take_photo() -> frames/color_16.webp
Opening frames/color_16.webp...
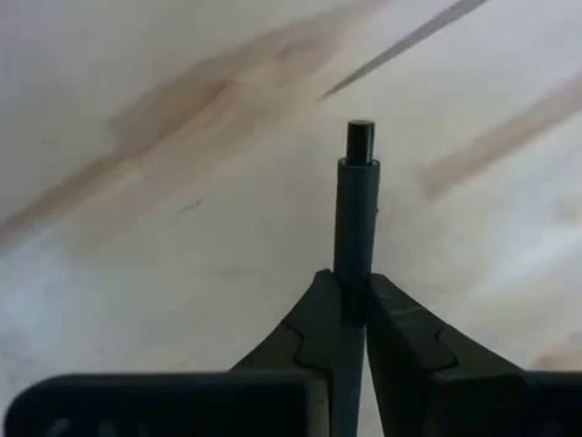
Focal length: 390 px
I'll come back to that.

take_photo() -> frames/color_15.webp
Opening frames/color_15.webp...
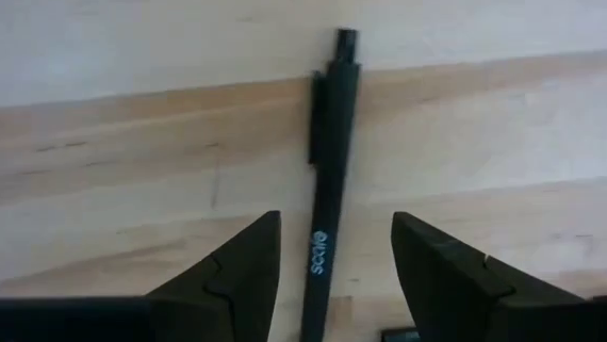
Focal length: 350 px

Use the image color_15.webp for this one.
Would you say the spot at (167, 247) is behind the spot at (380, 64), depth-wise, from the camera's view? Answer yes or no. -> Yes
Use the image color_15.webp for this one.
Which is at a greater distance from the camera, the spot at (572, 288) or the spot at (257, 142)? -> Of the two, the spot at (572, 288) and the spot at (257, 142), the farther is the spot at (572, 288).
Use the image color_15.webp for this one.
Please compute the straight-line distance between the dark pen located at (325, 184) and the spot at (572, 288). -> The spot at (572, 288) lies at a distance from the dark pen located at (325, 184) of about 13 cm.
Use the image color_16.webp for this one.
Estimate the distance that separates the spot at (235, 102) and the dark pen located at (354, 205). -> A string stretched from the spot at (235, 102) to the dark pen located at (354, 205) would measure 4 cm.
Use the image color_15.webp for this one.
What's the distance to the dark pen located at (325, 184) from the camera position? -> Relative to the camera, the dark pen located at (325, 184) sits at a depth of 11 cm.
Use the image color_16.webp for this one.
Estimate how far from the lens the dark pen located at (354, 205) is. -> The range from the camera to the dark pen located at (354, 205) is 10 cm.
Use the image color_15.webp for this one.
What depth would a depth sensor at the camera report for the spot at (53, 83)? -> Seen from the camera, the spot at (53, 83) lies at a depth of 10 cm.
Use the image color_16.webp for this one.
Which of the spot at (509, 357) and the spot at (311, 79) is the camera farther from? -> Seen from the camera, of the spot at (509, 357) and the spot at (311, 79) the further one is the spot at (509, 357).
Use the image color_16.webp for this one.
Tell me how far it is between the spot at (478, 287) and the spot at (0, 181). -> The straight-line distance between the spot at (478, 287) and the spot at (0, 181) is 15 cm.
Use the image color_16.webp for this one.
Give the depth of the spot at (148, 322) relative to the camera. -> The camera sees the spot at (148, 322) at a depth of 12 cm.
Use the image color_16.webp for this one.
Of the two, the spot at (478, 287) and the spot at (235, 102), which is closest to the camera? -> Between the spot at (235, 102) and the spot at (478, 287), the nearer to the camera turns out to be the spot at (235, 102).
